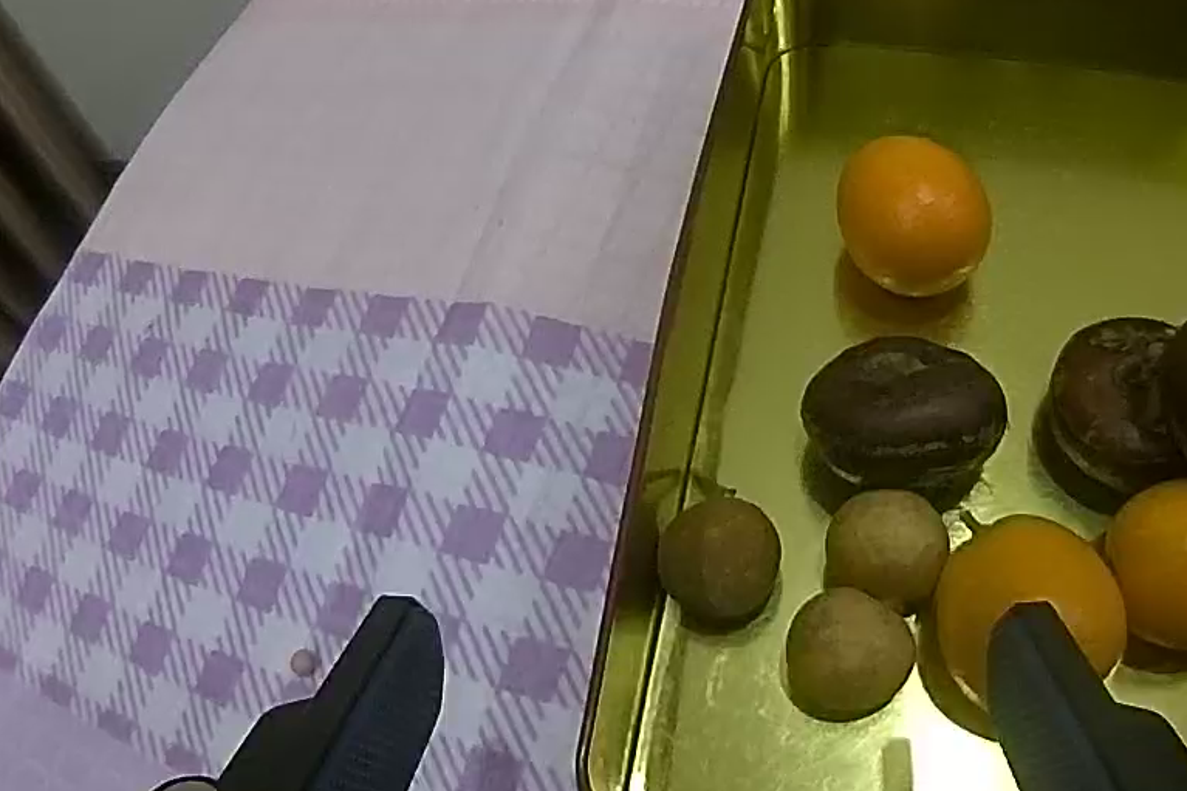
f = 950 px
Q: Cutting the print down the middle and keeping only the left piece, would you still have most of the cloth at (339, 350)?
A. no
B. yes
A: B
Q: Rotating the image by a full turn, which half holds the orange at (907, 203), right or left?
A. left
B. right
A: B
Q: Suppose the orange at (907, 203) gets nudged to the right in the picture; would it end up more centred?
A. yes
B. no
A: B
